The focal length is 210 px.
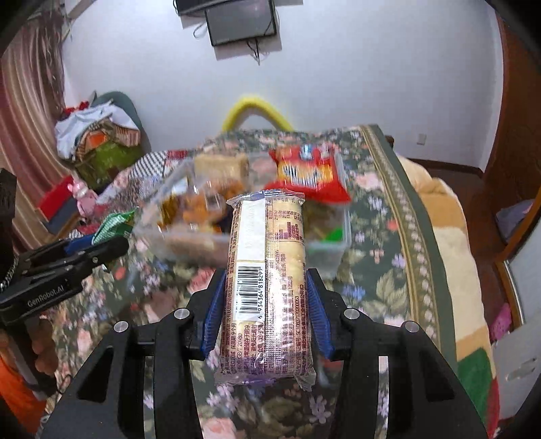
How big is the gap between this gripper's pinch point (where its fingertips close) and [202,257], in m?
0.145

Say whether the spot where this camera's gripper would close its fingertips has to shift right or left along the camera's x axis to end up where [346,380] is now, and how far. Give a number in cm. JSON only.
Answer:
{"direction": "right", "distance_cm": 2.3}

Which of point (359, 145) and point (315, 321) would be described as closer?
point (315, 321)

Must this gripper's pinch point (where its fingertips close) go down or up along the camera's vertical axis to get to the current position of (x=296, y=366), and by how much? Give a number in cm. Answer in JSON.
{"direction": "down", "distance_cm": 2.9}

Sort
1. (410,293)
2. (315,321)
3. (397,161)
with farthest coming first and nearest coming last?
(397,161)
(410,293)
(315,321)

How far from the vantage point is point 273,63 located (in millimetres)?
1007

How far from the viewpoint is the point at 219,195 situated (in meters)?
0.239

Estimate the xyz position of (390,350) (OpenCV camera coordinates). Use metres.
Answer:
(0.048, 0.048, 0.059)

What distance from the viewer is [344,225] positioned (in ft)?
0.621

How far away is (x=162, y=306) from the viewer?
233 millimetres

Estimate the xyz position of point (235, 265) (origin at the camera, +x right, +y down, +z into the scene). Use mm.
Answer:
(-15, 21, 107)

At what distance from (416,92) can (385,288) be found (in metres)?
1.530

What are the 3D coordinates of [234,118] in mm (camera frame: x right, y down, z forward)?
(-201, -724, 1291)

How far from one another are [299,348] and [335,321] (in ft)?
0.088

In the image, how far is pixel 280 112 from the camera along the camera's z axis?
1254 millimetres

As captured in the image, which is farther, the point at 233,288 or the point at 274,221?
the point at 274,221

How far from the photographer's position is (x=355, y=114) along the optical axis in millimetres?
1176

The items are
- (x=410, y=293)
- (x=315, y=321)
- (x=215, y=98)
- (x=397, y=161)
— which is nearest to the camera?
(x=315, y=321)

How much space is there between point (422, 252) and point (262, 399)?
245 mm

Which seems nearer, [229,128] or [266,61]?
[266,61]

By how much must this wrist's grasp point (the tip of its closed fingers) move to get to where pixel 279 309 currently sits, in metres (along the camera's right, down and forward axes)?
(0.006, 0.004, -0.035)

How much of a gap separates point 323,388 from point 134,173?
1091 millimetres

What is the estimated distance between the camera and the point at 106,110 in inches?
40.64

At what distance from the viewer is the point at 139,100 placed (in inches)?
47.20

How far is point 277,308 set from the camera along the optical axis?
0.310ft

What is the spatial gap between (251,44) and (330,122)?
744 mm

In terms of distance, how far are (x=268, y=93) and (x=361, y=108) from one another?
63.2cm
